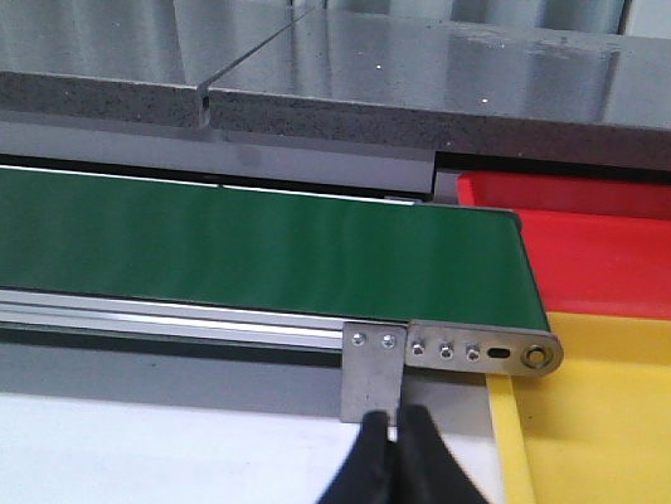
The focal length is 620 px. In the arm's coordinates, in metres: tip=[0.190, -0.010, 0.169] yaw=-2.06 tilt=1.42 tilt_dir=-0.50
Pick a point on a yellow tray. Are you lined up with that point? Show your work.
Yellow tray: pixel (657, 465)
Where the gripper would land if it went straight down: below the picture
Gap right in the picture ≈ 0.148 m
Gap up in the picture ≈ 0.162 m
Picture right, in the arm's axes = (cos(yaw), sin(yaw)) = (cos(-2.06), sin(-2.06)) = (-0.470, -0.883)
Picture up, in the arm's axes = (-sin(yaw), cos(yaw)) = (0.883, -0.470)
Move = gap right × picture right + gap up × picture up = 0.148 × (-0.470, -0.883) + 0.162 × (0.883, -0.470) = (0.073, -0.207) m
New position = tip + move = (0.190, -0.010) + (0.073, -0.207) = (0.263, -0.217) m
Length of the move = √(0.073² + (-0.207)²) = 0.219 m
Lined up (within 0.02 m)? 0.219 ≥ 0.02, so no
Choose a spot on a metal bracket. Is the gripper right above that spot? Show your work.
Metal bracket: pixel (370, 384)
Where the gripper would land if it went straight down: below the picture
Gap right in the picture ≈ -0.009 m
Gap up in the picture ≈ 0.182 m
Picture right, in the arm's axes = (cos(yaw), sin(yaw)) = (cos(-2.06), sin(-2.06)) = (-0.470, -0.883)
Picture up, in the arm's axes = (-sin(yaw), cos(yaw)) = (0.883, -0.470)
Move = gap right × picture right + gap up × picture up = -0.009 × (-0.470, -0.883) + 0.182 × (0.883, -0.470) = (0.165, -0.078) m
New position = tip + move = (0.190, -0.010) + (0.165, -0.078) = (0.355, -0.088) m
Length of the move = √(0.165² + (-0.078)²) = 0.183 m
Lined up (within 0.02 m)? 0.183 ≥ 0.02, so no
